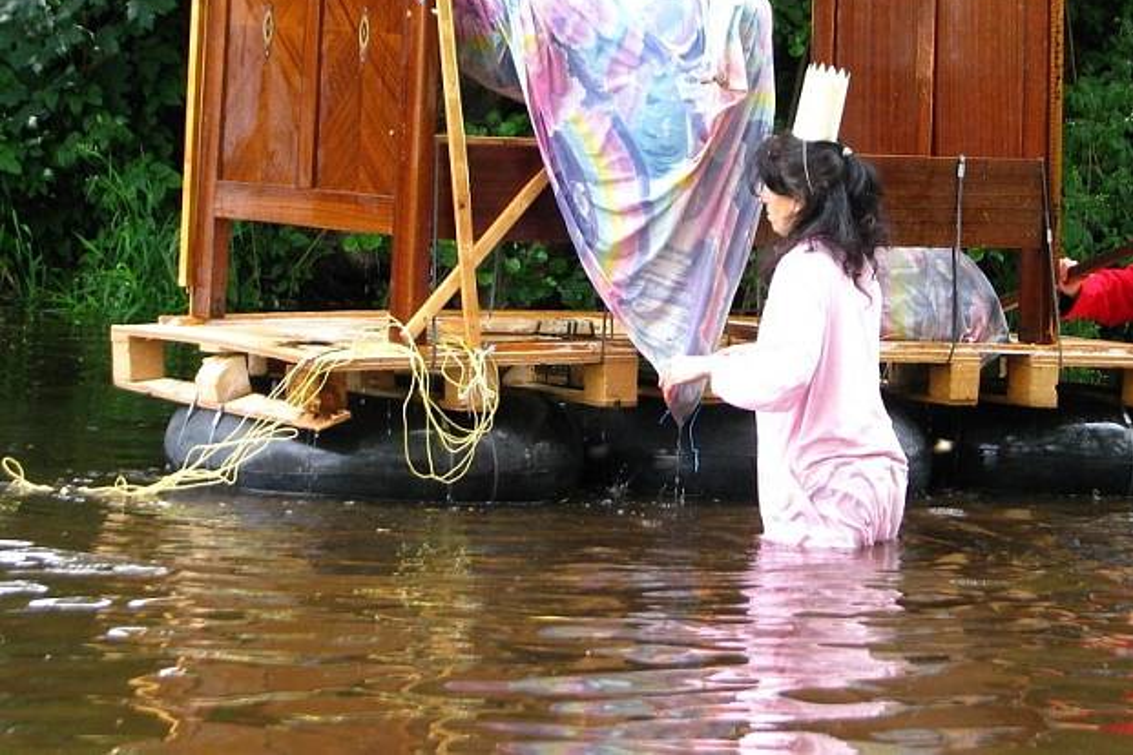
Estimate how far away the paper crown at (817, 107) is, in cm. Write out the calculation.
Opposite edges: (829, 65), (812, 142)
Physical span ~ 26.8 cm
Span in pixels = sqrt((829 - 812)**2 + (142 - 65)**2) = 79 px
Focal length ~ 4500 px
Depth = focal length * physical span / span in pixels = 4500 * 26.8 / 79 = 1526.6 cm
